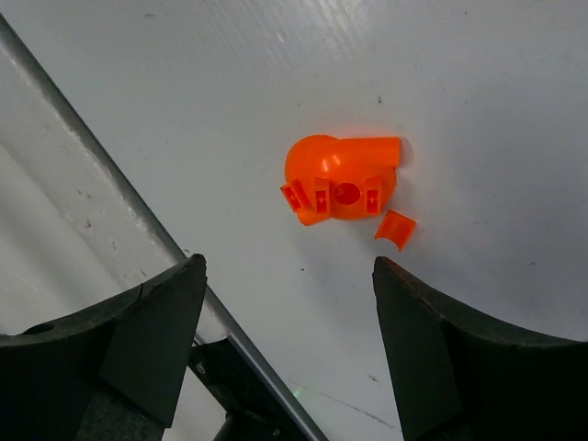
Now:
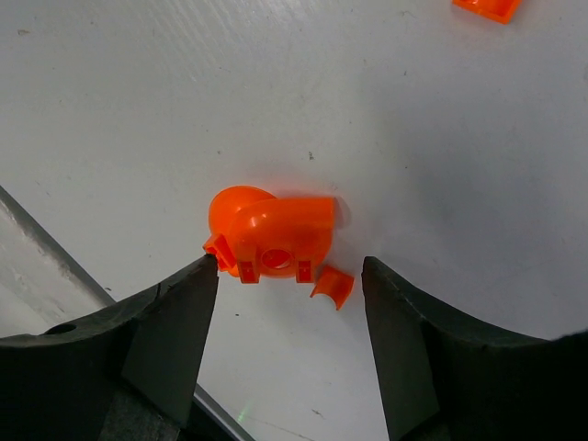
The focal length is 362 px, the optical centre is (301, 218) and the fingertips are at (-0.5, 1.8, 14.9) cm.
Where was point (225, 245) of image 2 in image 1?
[299, 187]
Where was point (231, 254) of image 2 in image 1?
[305, 194]
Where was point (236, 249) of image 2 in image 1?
[310, 187]
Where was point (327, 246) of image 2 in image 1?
[392, 186]
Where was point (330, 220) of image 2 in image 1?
[396, 157]
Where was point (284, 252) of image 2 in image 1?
[354, 186]
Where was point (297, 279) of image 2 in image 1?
[365, 212]
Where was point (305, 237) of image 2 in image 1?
[373, 170]
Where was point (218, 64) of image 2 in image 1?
[303, 24]
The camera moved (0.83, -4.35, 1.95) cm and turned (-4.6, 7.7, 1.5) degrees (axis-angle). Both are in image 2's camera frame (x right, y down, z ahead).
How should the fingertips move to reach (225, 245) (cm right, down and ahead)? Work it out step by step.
In image 1: (299, 187)
Lens distortion: small
Corrected for the turn = (299, 187) rotated by (4.6, -7.7, -1.5) degrees = (249, 158)
Parallax in y = 158 − 245 = -87 px
Pixels from centre = 158 − 218 = -60 px
Depth = (focal length × move down − pixels from centre × move ahead) / parallax = (362 × (-4.35) − (-60) × 1.95) / (-87) = (-1574.7 − (-117)) / (-87) = -1457.7 / (-87) = 16.8 cm
Right of the camera = (x − centre x) × depth / focal length = (225 − 301) × 16.8 / 362 = -3.5 cm
Down from the camera = (y − centre y) × depth / focal length = (245 − 218) × 16.8 / 362 = 1.3 cm
From the fingertips = (right, down, depth) − fingertips = (-3.5, 1.3, 16.8) − (-0.5, 1.8, 14.9) = (-3.0, -0.5, 1.9) cm
Between the fingers? no
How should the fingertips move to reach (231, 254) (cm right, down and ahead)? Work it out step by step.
In image 1: (305, 194)
Lens distortion: small
Corrected for the turn = (305, 194) rotated by (4.6, -7.7, -1.5) degrees = (255, 165)
Parallax in y = 165 − 254 = -89 px
Pixels from centre = 165 − 218 = -53 px
Depth = (focal length × move down − pixels from centre × move ahead) / parallax = (362 × (-4.35) − (-53) × 1.95) / (-89) = (-1574.7 − (-103.35)) / (-89) = -1471.35 / (-89) = 16.5 cm
Right of the camera = (x − centre x) × depth / focal length = (231 − 301) × 16.5 / 362 = -3.2 cm
Down from the camera = (y − centre y) × depth / focal length = (254 − 218) × 16.5 / 362 = 1.6 cm
From the fingertips = (right, down, depth) − fingertips = (-3.2, 1.6, 16.5) − (-0.5, 1.8, 14.9) = (-2.7, -0.2, 1.6) cm
Between the fingers? maybe
